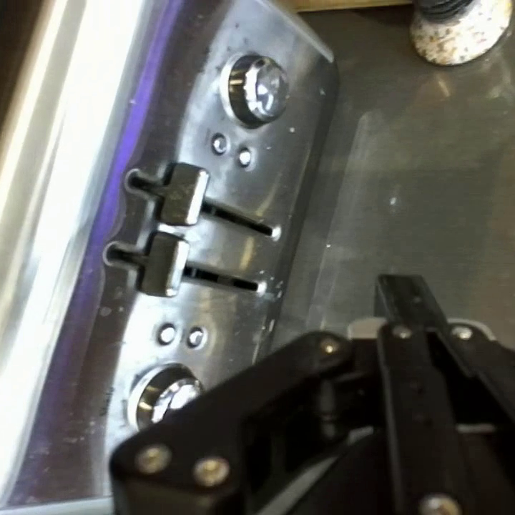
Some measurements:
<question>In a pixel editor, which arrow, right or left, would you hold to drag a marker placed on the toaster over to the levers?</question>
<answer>right</answer>
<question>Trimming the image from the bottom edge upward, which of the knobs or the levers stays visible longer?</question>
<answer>the knobs</answer>
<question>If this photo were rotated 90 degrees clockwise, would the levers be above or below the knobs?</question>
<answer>above</answer>
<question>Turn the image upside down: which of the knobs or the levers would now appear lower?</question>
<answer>the knobs</answer>
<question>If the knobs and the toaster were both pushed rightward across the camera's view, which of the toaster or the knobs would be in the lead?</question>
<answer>the knobs</answer>
